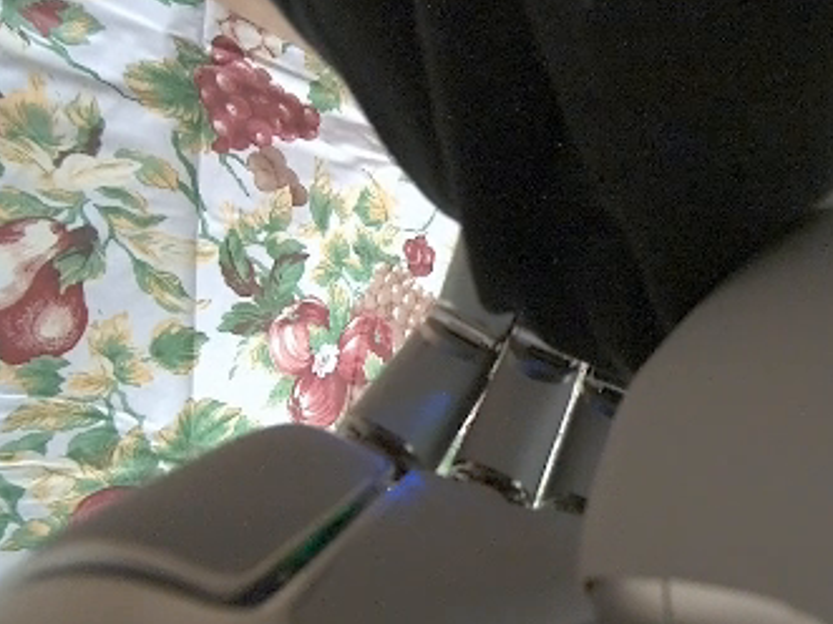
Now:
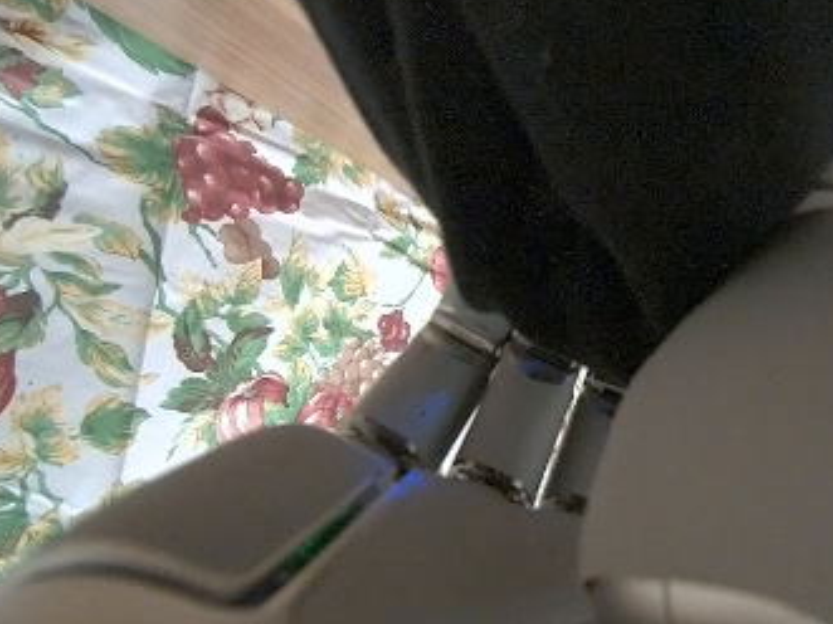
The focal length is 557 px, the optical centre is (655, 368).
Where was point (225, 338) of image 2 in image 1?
[266, 264]
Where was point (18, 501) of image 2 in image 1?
[107, 419]
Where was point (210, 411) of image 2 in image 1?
[261, 333]
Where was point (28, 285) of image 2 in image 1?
[84, 220]
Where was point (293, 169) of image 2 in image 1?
[308, 96]
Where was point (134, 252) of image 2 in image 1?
[173, 184]
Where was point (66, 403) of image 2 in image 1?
[134, 329]
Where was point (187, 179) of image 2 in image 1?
[211, 110]
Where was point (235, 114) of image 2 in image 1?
[247, 42]
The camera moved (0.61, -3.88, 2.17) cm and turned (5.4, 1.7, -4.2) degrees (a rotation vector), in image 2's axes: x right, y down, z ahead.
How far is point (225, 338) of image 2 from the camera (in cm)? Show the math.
Same point in image 1: (266, 264)
Lens distortion: small, but non-square pixels can throw off triangulation
Estimated depth ≈ 44.4 cm
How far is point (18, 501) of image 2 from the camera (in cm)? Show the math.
Same point in image 1: (107, 419)
Lens distortion: small, but non-square pixels can throw off triangulation
Estimated depth ≈ 36.5 cm
